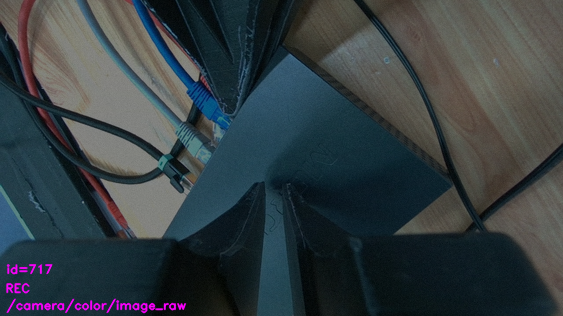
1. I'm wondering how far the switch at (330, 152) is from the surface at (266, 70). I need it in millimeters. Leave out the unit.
50
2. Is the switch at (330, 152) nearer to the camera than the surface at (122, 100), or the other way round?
switch at (330, 152)
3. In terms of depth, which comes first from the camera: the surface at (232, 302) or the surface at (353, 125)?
surface at (232, 302)
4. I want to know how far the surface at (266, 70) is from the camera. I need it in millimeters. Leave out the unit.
137
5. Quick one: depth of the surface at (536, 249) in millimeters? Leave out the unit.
133
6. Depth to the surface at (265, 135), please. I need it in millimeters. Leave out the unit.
147
